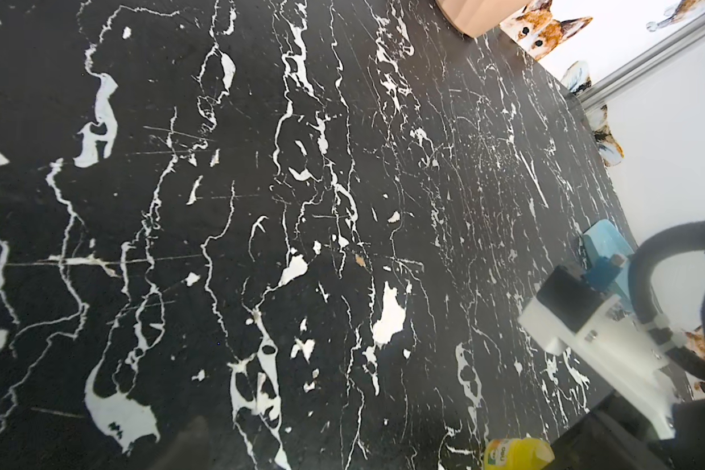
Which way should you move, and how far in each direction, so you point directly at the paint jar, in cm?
7.7 centimetres right, 15.0 centimetres down
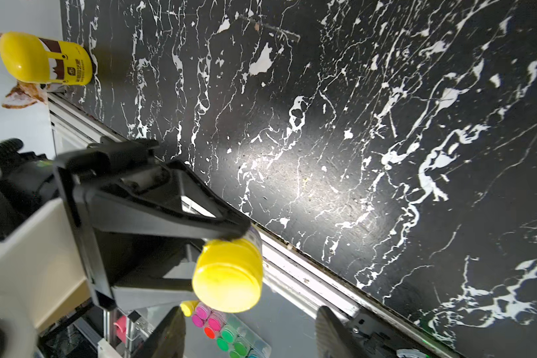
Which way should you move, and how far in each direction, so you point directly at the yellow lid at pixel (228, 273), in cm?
1.1 centimetres left, 1.2 centimetres up
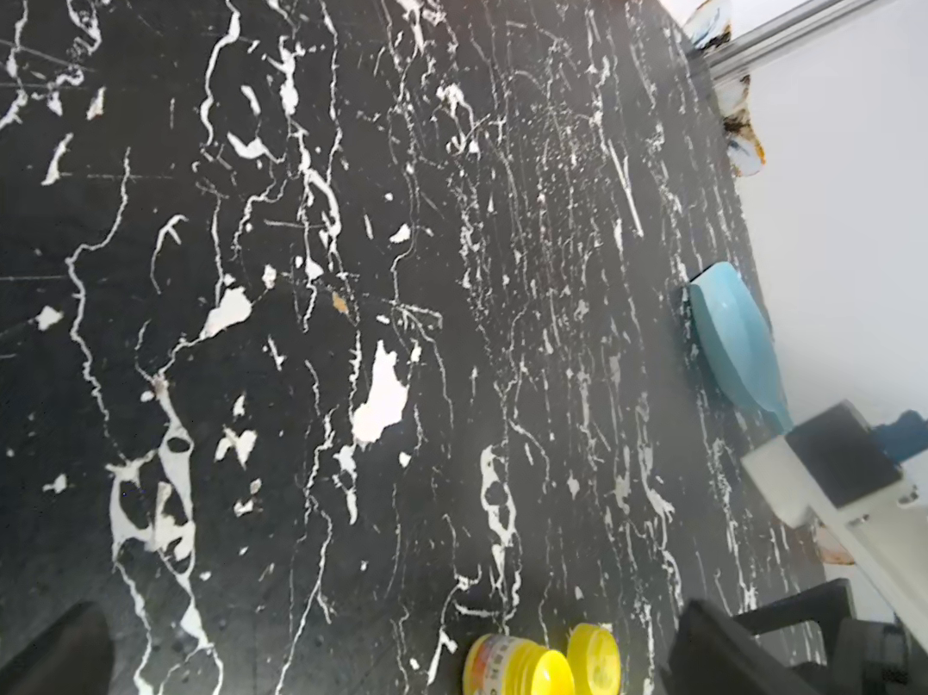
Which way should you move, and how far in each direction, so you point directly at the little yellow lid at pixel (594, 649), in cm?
9.6 centimetres right, 17.7 centimetres down
